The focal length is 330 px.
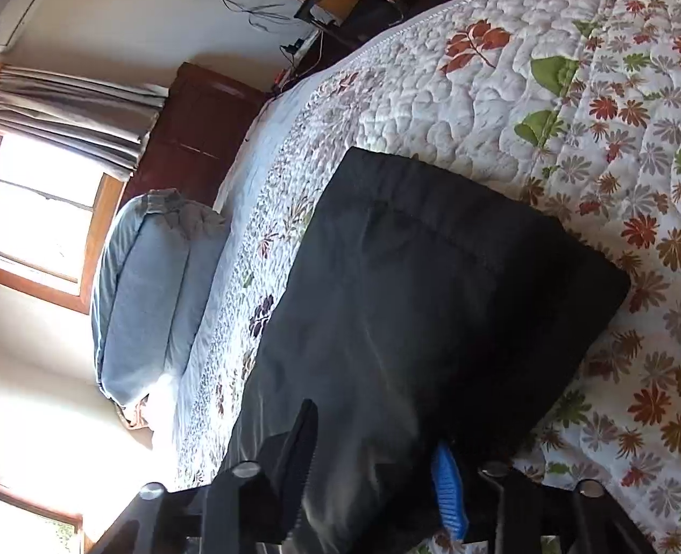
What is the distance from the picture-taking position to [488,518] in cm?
5.4

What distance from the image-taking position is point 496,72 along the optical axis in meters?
0.156

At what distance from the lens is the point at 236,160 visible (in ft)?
5.092

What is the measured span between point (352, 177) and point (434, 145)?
0.058m

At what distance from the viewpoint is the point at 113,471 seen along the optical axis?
4.769ft

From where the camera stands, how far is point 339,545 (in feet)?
0.386

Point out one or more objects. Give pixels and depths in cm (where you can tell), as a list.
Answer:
- pants (424,300): 11.4 cm
- window (42,214)

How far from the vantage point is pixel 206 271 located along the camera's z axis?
100.4cm

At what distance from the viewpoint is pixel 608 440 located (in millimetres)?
73

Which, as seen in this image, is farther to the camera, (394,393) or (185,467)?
(185,467)

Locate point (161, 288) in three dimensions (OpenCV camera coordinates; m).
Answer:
(-0.577, 0.021, 0.950)

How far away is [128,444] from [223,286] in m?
1.796

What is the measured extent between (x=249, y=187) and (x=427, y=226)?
0.845 m

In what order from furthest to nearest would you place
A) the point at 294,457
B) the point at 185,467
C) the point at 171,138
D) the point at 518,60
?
1. the point at 171,138
2. the point at 185,467
3. the point at 518,60
4. the point at 294,457

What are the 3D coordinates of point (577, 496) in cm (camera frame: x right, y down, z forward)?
(5.6, 5.1, 5.0)

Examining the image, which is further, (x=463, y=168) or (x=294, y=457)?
(x=463, y=168)

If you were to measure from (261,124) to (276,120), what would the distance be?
16.15 inches

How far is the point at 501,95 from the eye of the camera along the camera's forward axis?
0.488 feet
